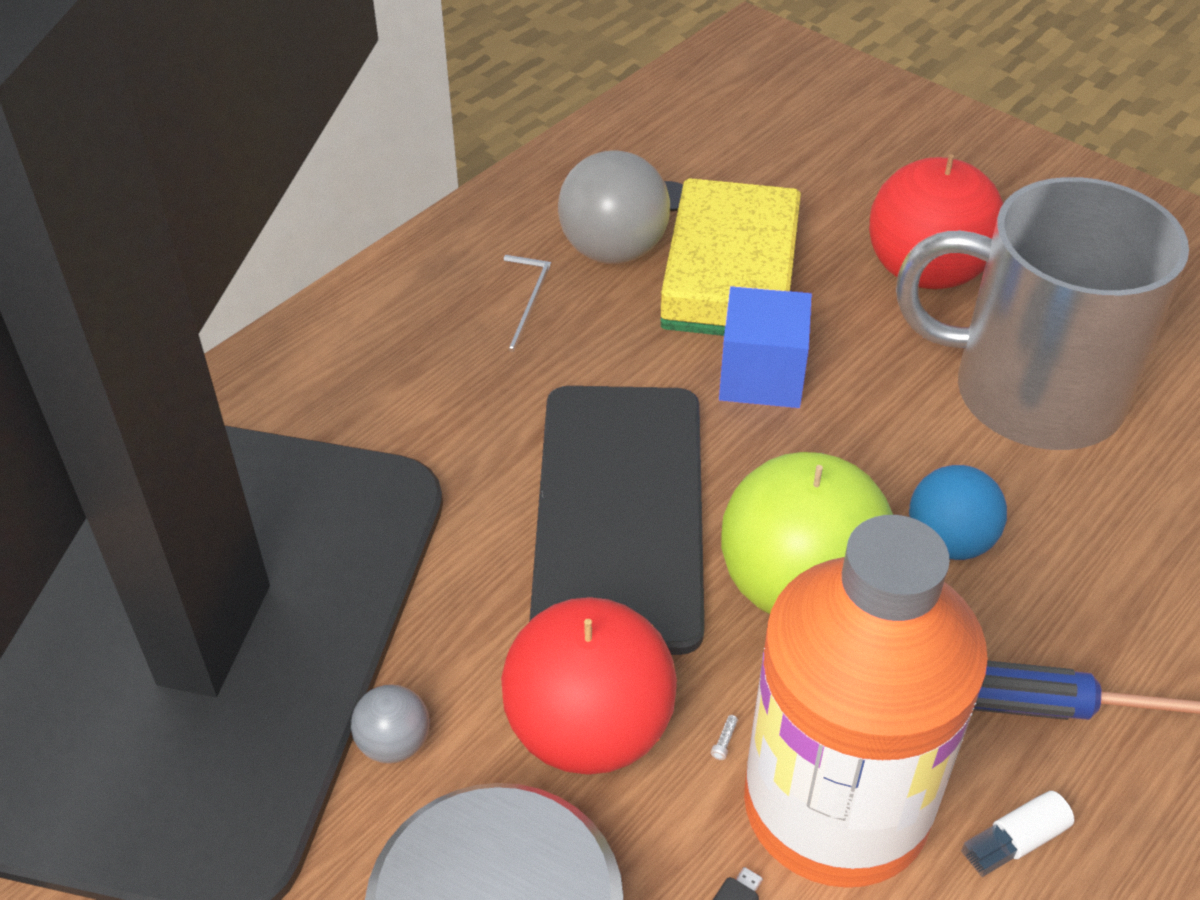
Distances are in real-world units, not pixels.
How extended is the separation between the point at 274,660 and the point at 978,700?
272 mm

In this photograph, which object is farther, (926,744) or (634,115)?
(634,115)

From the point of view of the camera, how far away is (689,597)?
0.580 metres

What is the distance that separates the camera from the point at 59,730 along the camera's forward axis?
537mm

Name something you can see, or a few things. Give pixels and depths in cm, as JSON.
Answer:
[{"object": "phone", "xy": [623, 506], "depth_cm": 61.3}, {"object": "plug", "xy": [1018, 832], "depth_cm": 50.3}]

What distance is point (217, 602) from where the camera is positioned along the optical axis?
53.2 cm

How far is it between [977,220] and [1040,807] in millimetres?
292

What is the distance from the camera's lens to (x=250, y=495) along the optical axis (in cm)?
61.6

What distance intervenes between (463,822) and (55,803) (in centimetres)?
15.5

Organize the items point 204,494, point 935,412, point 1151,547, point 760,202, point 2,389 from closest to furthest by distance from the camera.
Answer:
1. point 2,389
2. point 204,494
3. point 1151,547
4. point 935,412
5. point 760,202

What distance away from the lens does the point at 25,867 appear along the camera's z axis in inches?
19.65

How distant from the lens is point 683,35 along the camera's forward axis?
95.83 inches

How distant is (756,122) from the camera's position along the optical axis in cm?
82.0

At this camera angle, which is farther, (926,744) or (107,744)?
(107,744)

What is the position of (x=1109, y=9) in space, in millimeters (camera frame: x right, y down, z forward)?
(890, -770, 2488)

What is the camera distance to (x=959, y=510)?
57.6cm

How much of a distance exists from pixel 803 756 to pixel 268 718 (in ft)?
0.685

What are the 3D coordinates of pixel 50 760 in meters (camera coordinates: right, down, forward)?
(-0.204, 0.115, 0.528)
